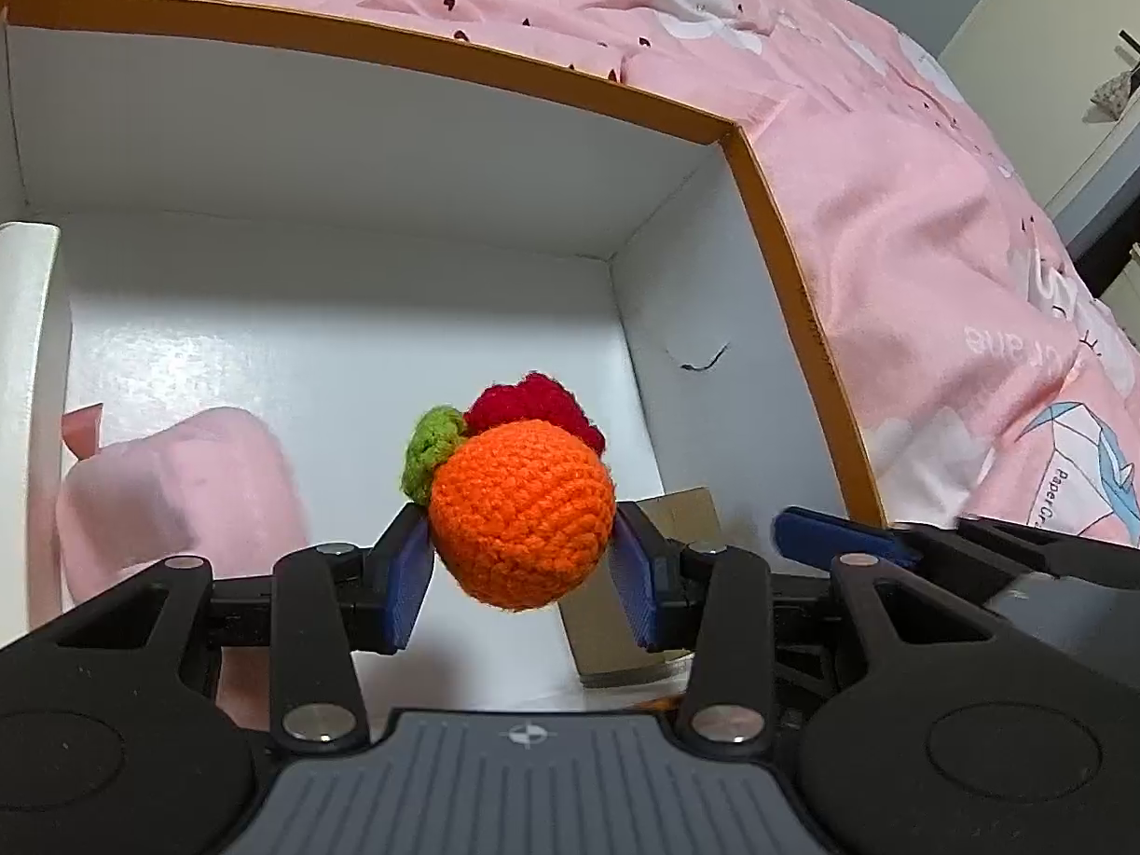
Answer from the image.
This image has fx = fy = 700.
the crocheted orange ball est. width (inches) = 1.5
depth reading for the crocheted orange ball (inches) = 5.2
